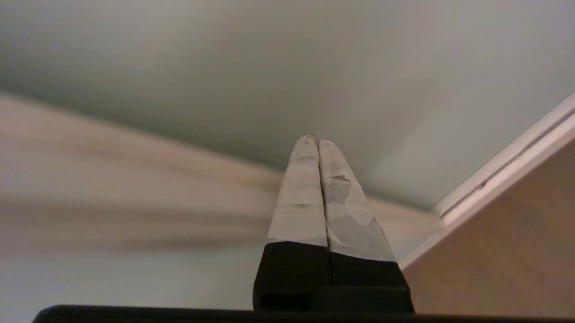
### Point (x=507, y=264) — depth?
0.623 meters

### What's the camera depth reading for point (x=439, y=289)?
0.677 meters

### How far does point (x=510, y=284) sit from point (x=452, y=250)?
0.124 meters

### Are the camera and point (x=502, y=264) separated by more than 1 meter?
No

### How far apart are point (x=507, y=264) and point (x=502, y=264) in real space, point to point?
0.010 meters

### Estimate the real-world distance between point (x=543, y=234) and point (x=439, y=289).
0.245 meters

